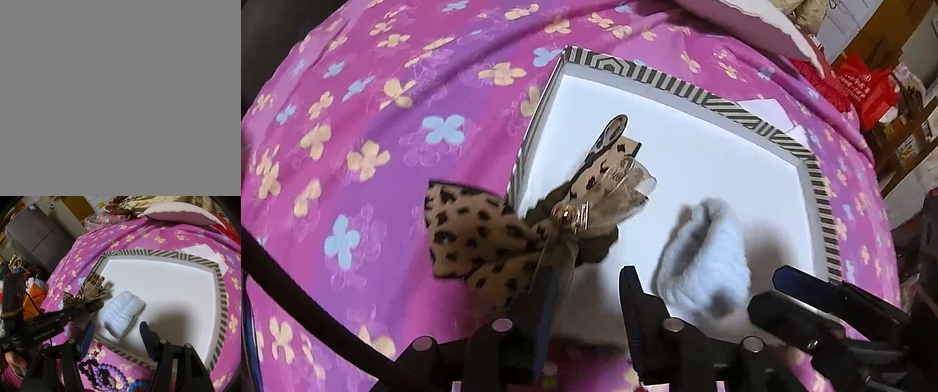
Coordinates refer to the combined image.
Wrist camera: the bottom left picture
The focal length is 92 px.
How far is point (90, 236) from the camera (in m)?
0.567
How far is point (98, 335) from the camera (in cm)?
19.3
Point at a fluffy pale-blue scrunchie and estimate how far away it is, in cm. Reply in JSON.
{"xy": [122, 313], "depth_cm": 14.1}
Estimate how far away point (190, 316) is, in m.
0.127
